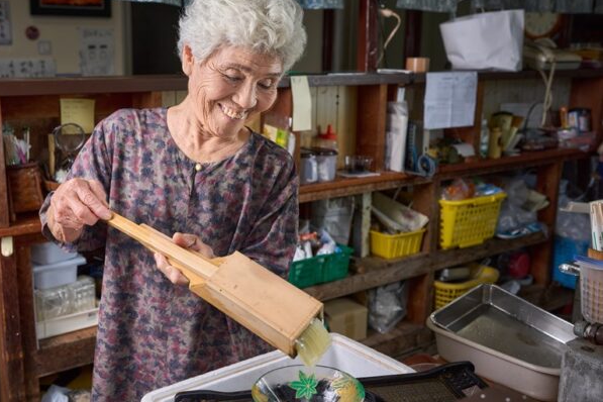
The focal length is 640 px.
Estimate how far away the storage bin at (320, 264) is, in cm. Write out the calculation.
Edge pixels: (288, 279), (351, 256)
Physical size ≈ 31.1 cm
Apparent size = √((351 - 288)² + (279 - 256)²) = 67 px
Depth = focal length · physical size / apparent size = 640 · 31.1 / 67 = 297.1 cm
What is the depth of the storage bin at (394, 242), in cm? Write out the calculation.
Edge pixels: (369, 243), (422, 243)
Physical size ≈ 26.9 cm
Apparent size = 422 - 369 = 53 px
Depth = focal length · physical size / apparent size = 640 · 26.9 / 53 = 324.8 cm
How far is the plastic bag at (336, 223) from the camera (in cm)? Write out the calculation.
Edge pixels: (344, 196), (344, 245)
Physical size ≈ 24.0 cm
Apparent size = 245 - 196 = 49 px
Depth = focal length · physical size / apparent size = 640 · 24.0 / 49 = 313.5 cm
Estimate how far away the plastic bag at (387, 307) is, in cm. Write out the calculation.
Edge pixels: (386, 284), (386, 332)
Physical size ≈ 24.8 cm
Apparent size = 332 - 284 = 48 px
Depth = focal length · physical size / apparent size = 640 · 24.8 / 48 = 330.7 cm
